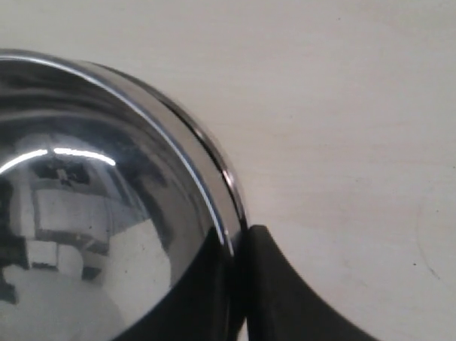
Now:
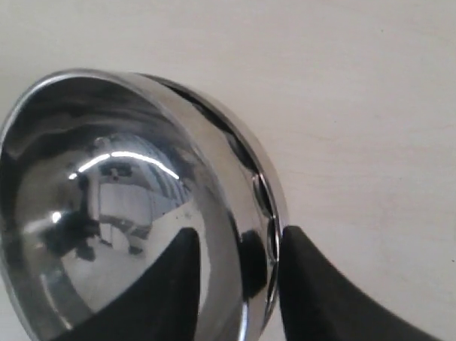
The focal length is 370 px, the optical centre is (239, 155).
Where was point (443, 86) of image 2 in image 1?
[404, 79]
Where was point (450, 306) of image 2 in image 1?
[412, 311]
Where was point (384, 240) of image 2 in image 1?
[344, 244]
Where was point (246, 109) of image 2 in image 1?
[197, 103]
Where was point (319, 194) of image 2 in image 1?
[276, 196]
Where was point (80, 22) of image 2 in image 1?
[11, 6]
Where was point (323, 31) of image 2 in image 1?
[279, 19]
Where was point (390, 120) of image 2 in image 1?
[350, 116]
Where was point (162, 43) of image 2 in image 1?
[103, 29]
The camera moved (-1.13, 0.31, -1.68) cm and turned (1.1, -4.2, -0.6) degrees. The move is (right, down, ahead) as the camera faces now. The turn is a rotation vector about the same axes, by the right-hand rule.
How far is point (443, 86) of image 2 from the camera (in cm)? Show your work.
Match in image 1: (404, 79)
Lens distortion: small
Without the rotation = (404, 79) rotated by (-1.1, 4.2, 0.6) degrees = (438, 86)
Shift in x = 438 - 443 = -5 px, too small to triangulate
Depth: about 17.5 cm
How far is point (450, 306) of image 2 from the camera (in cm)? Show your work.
Match in image 1: (412, 311)
Lens distortion: small
Without the rotation = (412, 311) rotated by (-1.1, 4.2, 0.6) degrees = (446, 328)
Shift in y = 328 - 306 = 22 px
Pixels from centre = 328 - 155 = 173 px
Depth = (focal length * move down - pixels from centre * move ahead) / shift = (370 * 0.31 - 173 * (-1.68)) / 22 = (114.7 - (-290.64)) / 22 = 405.34 / 22 = 18.4 cm
